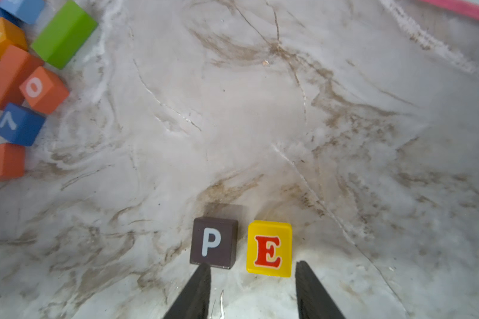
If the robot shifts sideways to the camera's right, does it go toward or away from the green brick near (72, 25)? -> away from
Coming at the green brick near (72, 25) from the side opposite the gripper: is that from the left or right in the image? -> left
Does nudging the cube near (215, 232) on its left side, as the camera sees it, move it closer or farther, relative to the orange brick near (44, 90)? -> farther
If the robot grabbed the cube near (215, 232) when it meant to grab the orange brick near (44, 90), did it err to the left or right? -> right
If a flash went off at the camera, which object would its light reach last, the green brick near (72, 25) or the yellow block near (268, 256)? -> the green brick
